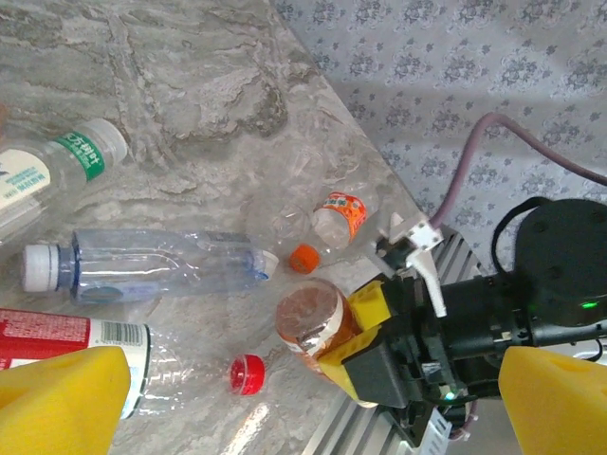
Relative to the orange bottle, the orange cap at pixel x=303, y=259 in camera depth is farther.
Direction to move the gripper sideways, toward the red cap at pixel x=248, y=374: left.
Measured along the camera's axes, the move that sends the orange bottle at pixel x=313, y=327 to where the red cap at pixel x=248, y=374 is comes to 5.2cm left, 4.6cm down and 2.8cm forward.
